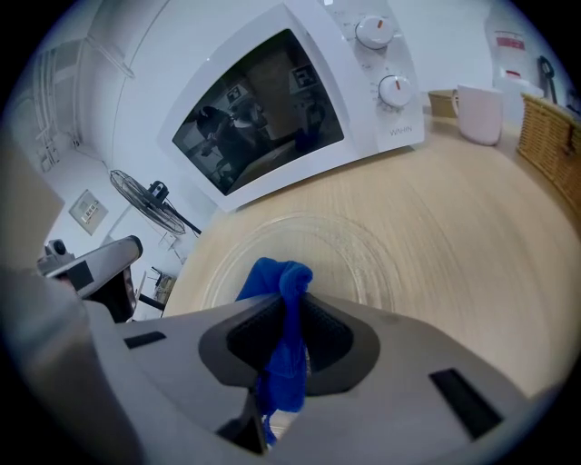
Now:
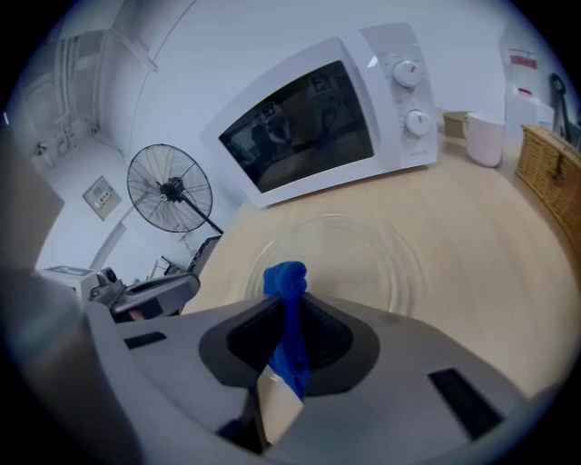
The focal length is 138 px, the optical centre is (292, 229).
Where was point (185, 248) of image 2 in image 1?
[175, 256]
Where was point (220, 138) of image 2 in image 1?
[175, 140]
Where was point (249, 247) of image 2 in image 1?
[215, 256]
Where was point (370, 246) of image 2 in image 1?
[341, 253]
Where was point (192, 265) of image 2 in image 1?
hidden
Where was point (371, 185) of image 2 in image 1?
[346, 175]
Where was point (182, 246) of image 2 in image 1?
[171, 255]
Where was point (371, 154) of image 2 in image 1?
[341, 137]
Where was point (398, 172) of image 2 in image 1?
[379, 157]
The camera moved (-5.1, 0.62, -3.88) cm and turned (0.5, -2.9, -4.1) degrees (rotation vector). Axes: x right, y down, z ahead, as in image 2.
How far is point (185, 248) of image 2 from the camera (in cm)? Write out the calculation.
In image 1: (175, 256)
Lens distortion: too large to triangulate
Depth ≈ 208.5 cm
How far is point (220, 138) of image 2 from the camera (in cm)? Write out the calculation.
In image 1: (175, 140)
Lens distortion: too large to triangulate
Depth ≈ 24.3 cm
